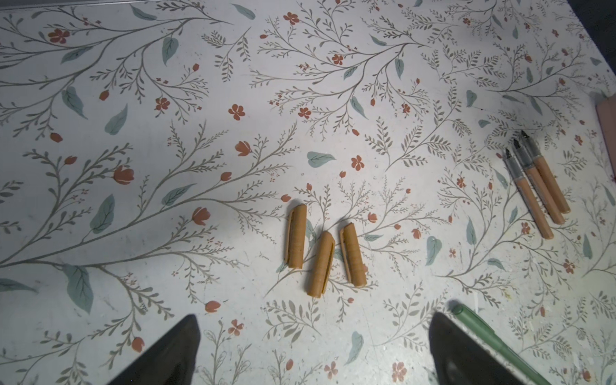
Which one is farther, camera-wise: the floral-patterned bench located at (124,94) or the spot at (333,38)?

spot at (333,38)

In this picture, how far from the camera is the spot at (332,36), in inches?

11.9

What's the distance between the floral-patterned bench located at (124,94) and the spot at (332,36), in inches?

9.6

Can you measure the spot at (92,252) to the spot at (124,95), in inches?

5.4

